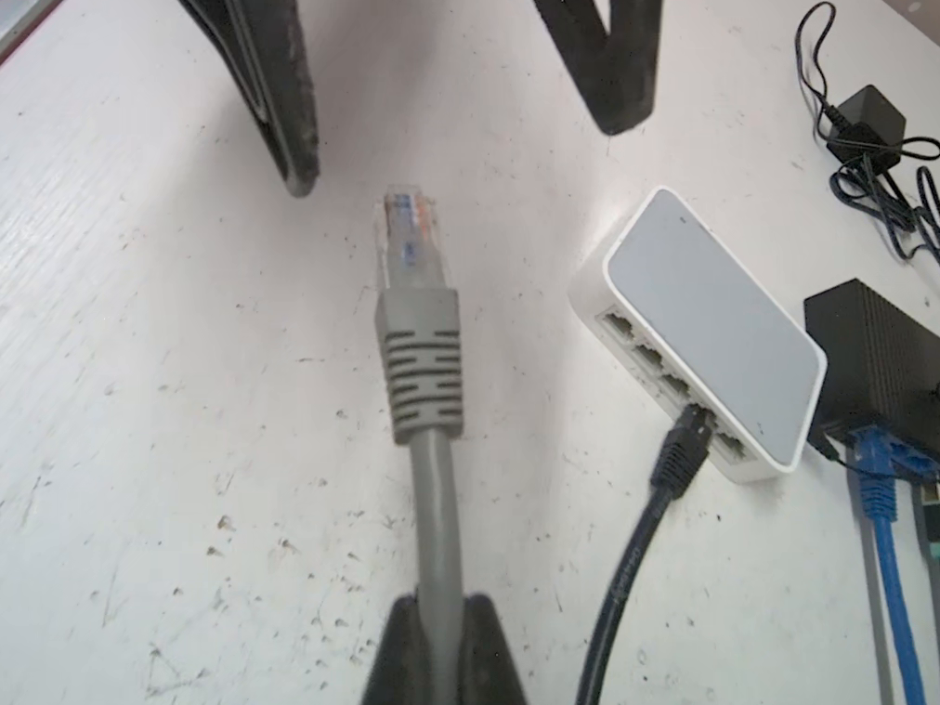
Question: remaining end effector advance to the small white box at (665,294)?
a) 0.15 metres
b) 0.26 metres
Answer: a) 0.15 metres

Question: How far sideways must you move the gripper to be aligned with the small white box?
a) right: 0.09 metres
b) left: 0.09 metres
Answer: a) right: 0.09 metres

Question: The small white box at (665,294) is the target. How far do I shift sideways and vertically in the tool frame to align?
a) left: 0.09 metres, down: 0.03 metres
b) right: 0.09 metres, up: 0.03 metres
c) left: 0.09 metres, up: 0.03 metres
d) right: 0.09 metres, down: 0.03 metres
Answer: d) right: 0.09 metres, down: 0.03 metres

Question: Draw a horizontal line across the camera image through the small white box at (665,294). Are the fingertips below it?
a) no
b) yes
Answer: b) yes

